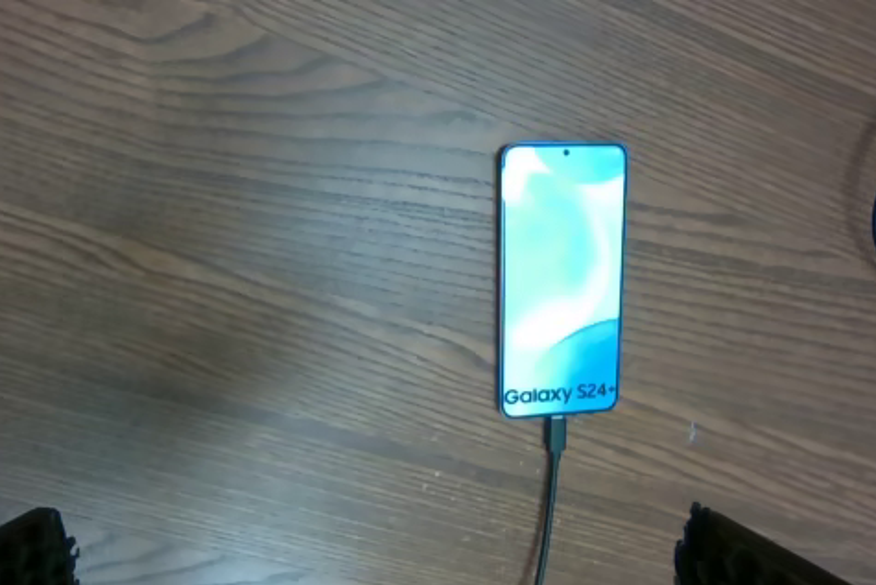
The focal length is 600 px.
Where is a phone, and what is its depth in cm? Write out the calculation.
Pixel: (565, 178)
Edges: (562, 143), (562, 414)
Size in the image = 414 - 143 = 271 px
Physical size ≈ 15.7 cm
Distance from the camera = focal length · physical size / size in the image = 600 · 15.7 / 271 = 34.8 cm
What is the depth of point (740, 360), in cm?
38.2
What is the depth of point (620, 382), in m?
0.37
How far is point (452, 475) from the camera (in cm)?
36.4
